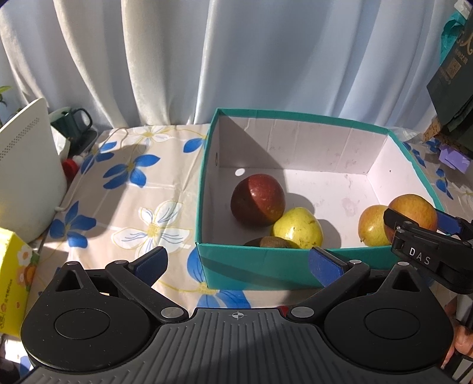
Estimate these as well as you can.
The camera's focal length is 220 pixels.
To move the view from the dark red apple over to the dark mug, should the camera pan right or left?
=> left
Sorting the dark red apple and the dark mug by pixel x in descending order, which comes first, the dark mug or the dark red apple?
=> the dark red apple
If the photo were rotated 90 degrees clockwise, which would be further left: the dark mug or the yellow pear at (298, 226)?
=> the yellow pear
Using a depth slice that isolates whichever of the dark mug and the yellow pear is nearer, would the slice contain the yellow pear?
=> yes
